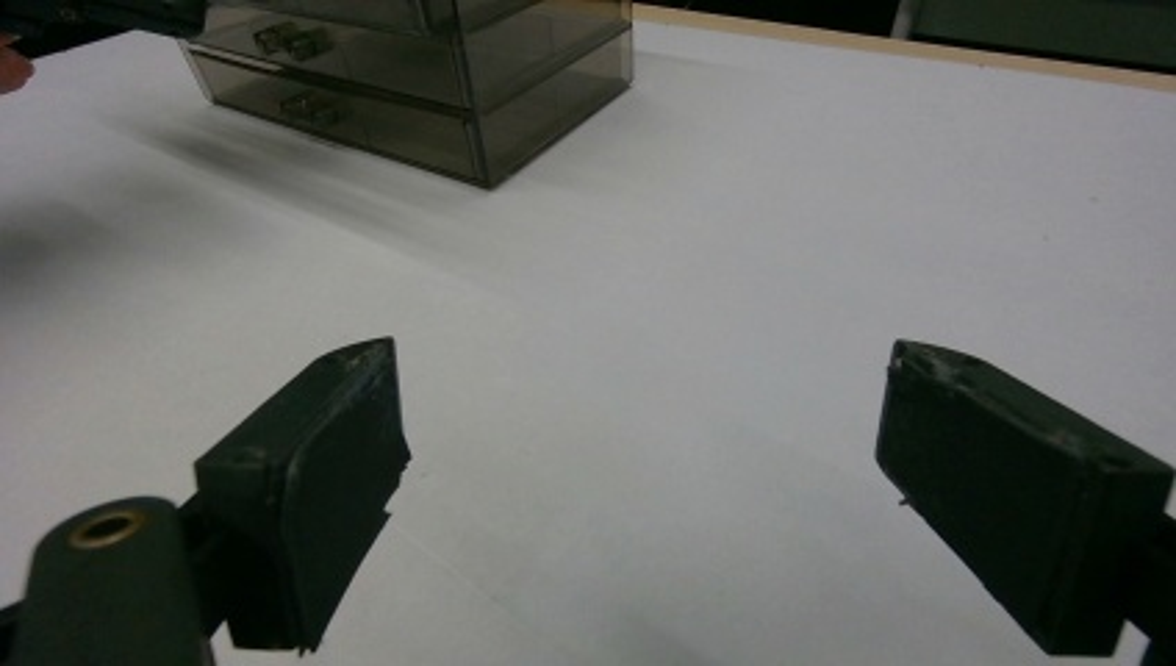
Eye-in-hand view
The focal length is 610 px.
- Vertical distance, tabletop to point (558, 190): 0 cm
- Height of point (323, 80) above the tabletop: 4 cm
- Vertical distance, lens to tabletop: 15 cm
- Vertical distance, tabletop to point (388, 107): 3 cm
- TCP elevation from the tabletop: 6 cm
